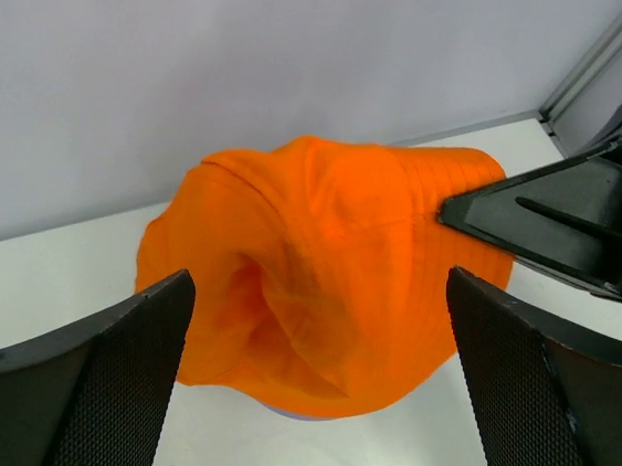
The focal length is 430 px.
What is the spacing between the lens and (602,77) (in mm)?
662

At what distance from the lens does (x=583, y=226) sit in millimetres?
168

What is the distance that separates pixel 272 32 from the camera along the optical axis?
1.342 ft

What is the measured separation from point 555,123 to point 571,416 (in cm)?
82.2

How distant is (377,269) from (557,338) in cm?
9.0

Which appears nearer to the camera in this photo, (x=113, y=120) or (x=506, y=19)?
(x=113, y=120)

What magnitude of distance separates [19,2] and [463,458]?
1.890 feet

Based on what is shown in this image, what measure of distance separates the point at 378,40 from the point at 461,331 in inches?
16.09

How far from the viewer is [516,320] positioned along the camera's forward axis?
0.323 ft

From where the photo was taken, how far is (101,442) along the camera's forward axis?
0.301 feet

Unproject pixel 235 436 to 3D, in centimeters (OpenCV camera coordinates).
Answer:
(-7.9, 21.2, 46.0)

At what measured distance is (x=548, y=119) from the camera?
0.765m

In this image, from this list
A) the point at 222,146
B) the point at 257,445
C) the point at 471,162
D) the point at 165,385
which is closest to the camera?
the point at 165,385

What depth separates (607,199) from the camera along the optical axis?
0.169 meters

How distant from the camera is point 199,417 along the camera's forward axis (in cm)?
46.5

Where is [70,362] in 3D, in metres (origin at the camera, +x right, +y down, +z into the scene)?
(-0.044, 0.024, 0.081)

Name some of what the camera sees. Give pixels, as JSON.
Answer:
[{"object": "orange hat", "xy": [331, 257]}]

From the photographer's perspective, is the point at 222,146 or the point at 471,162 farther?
the point at 222,146
